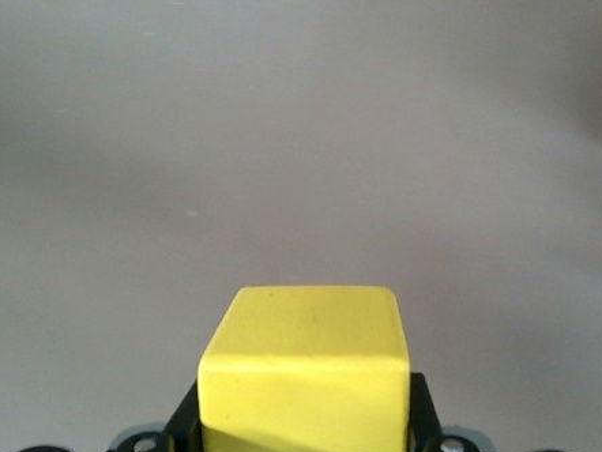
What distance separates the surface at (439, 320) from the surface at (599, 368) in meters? Approx. 0.147 m
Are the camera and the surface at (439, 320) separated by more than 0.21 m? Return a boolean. True
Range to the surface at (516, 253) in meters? Approx. 0.421 m
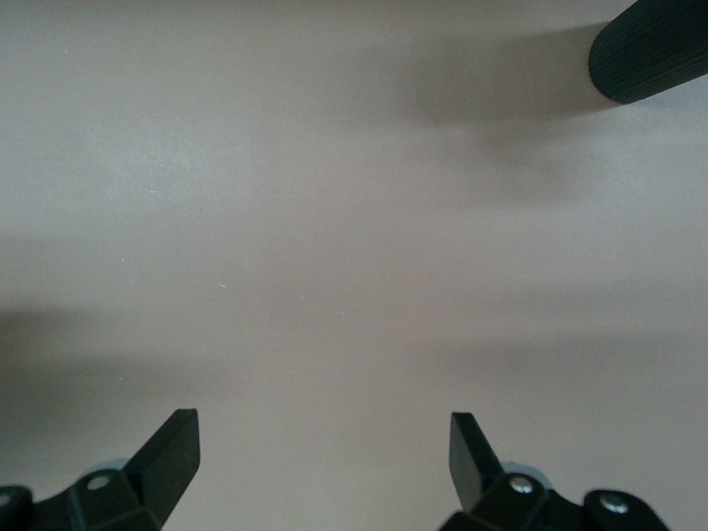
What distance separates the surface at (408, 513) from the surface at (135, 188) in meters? Approx. 0.557 m
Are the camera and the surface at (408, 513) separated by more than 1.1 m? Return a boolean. False
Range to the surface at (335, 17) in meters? Approx. 0.495 m
